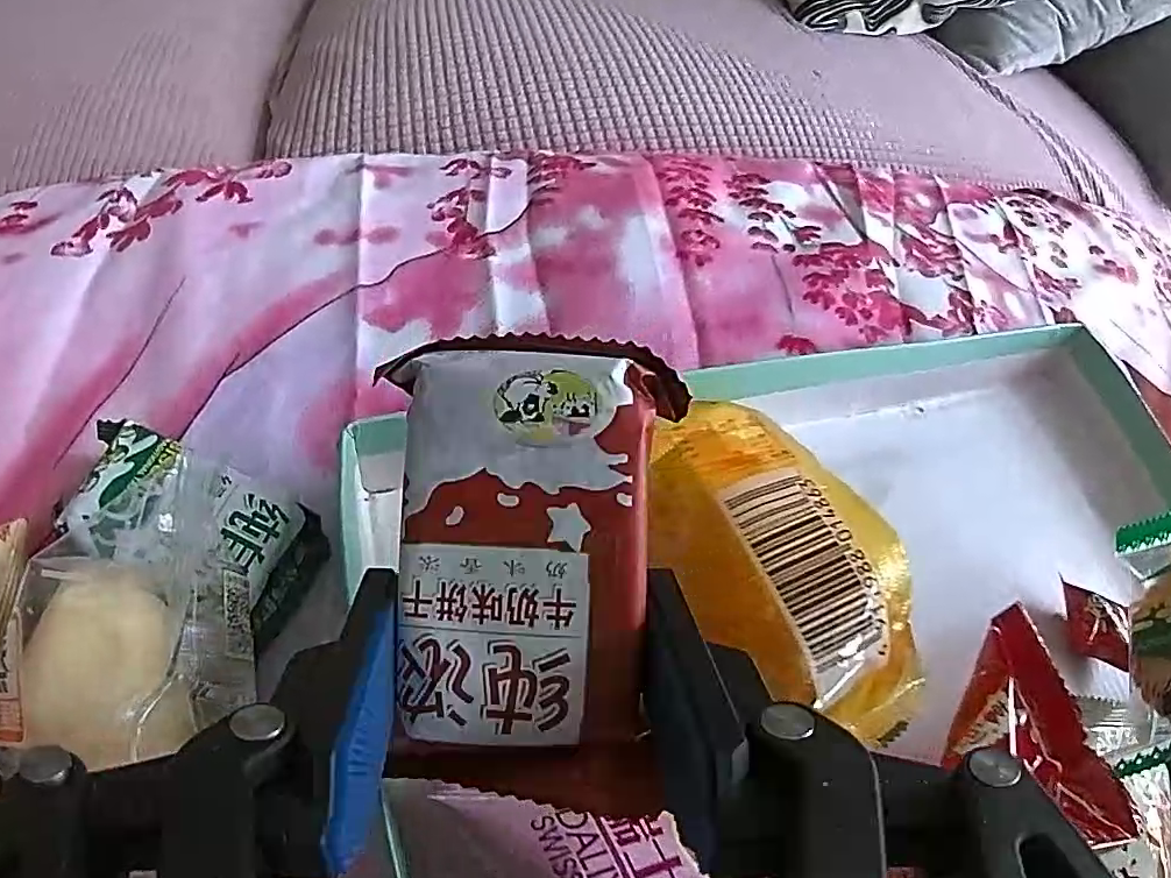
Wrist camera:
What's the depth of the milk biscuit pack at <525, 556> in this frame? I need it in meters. Roughly 0.106 meters from the viewpoint.
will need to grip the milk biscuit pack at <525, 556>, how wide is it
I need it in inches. It measures about 1.5 inches.
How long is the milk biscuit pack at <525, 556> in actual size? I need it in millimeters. Probably 64 millimeters.
